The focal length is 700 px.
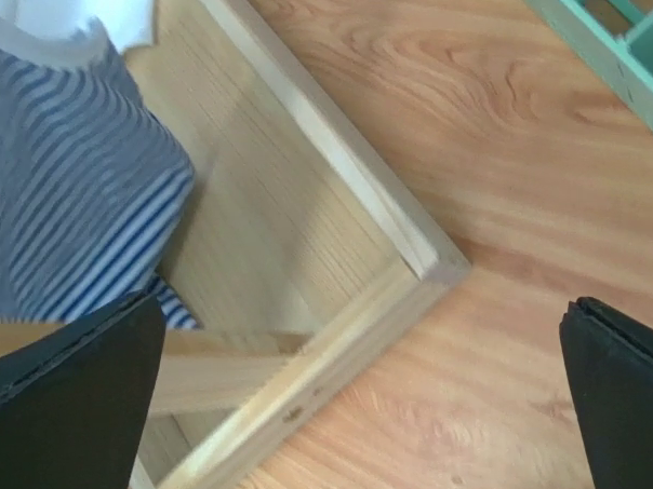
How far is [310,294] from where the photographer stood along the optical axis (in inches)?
17.15

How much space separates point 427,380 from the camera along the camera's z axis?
395 mm

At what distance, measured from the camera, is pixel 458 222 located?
0.398m

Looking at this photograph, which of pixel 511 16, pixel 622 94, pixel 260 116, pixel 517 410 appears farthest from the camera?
pixel 260 116

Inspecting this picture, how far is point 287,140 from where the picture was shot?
18.08 inches

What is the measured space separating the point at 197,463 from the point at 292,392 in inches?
2.98

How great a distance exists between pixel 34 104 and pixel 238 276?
18.1 centimetres

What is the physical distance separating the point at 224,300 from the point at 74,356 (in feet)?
1.185

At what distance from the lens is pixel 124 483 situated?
0.435ft

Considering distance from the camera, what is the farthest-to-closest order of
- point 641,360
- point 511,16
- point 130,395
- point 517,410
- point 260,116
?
point 260,116
point 511,16
point 517,410
point 130,395
point 641,360

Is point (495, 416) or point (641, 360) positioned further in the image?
point (495, 416)

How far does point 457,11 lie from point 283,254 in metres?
0.185

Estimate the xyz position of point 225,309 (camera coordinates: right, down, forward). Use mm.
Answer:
(-66, 43, 468)

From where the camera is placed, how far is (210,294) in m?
0.476

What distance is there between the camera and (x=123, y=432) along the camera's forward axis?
13.2cm

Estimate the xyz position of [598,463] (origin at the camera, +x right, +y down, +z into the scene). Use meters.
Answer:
(0.049, 0.039, 0.123)

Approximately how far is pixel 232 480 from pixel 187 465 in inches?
1.69

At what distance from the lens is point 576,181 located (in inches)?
14.43

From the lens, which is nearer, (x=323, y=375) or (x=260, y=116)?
(x=323, y=375)

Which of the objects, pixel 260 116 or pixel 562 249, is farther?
pixel 260 116

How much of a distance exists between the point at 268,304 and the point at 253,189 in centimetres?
7.9

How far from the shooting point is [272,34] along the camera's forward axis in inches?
18.62

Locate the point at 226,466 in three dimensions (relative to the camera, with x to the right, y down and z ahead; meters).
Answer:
(-0.057, 0.128, 0.409)
